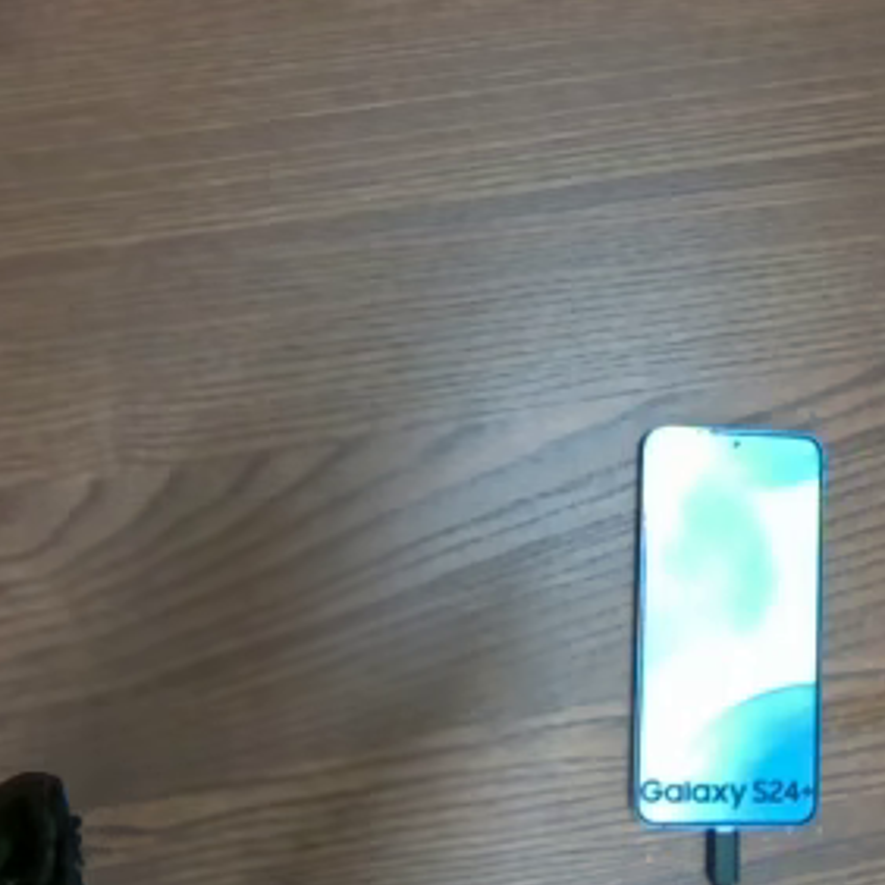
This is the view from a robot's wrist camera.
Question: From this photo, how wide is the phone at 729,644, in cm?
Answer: 7.5 cm

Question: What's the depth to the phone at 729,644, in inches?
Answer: Approximately 16.2 in.

